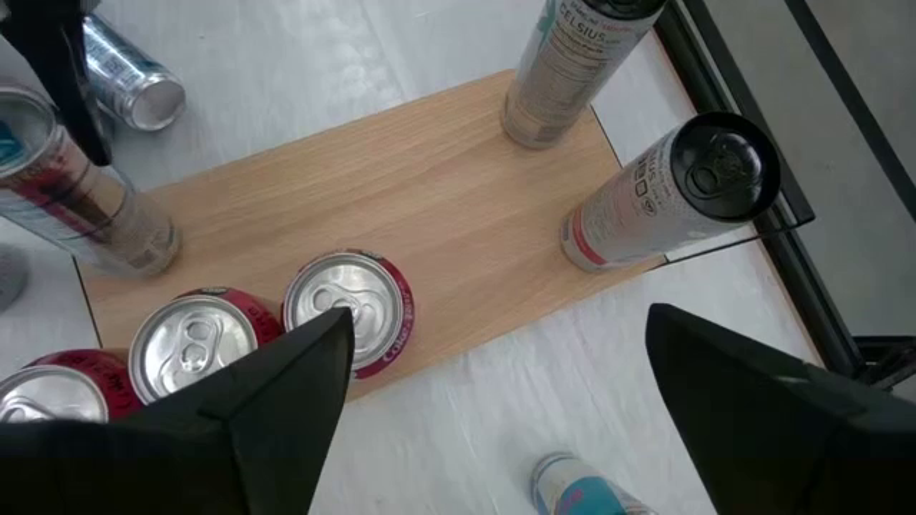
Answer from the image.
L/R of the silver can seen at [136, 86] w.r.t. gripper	left
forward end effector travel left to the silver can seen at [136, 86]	27 centimeters
